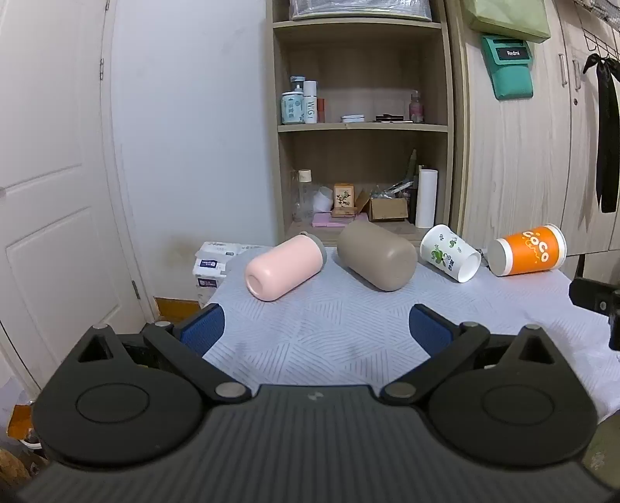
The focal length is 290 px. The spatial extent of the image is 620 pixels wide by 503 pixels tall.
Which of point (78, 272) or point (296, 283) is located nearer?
point (296, 283)

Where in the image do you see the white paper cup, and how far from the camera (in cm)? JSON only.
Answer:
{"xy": [450, 252], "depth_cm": 39.3}

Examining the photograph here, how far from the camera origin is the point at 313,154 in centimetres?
103.1

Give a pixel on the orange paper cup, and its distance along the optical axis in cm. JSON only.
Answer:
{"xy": [526, 250], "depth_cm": 37.1}

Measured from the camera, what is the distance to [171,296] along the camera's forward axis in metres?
1.44

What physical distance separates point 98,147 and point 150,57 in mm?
483

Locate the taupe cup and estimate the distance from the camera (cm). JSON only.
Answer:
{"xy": [377, 256], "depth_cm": 37.1}

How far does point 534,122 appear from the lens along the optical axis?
22.93 inches

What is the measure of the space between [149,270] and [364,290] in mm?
1383

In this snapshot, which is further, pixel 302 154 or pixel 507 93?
pixel 302 154

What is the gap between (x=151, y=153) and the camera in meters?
1.16

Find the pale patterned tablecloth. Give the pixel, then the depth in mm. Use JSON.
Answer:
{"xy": [329, 341], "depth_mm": 303}

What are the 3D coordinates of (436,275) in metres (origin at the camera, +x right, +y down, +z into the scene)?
(0.194, 0.055, 0.424)

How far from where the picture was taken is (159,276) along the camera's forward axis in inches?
55.05

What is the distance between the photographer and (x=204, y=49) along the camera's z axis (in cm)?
97.9

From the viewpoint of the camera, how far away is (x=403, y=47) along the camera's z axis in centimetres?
80.8

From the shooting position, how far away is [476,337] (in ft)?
0.26

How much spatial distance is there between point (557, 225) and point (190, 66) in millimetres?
1525

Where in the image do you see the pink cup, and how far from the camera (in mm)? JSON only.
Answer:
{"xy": [285, 267], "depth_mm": 380}

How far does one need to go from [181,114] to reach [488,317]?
1.29 m

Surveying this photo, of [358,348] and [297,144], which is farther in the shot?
[297,144]

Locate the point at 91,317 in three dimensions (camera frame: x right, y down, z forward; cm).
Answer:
(-100.8, 35.1, 99.3)
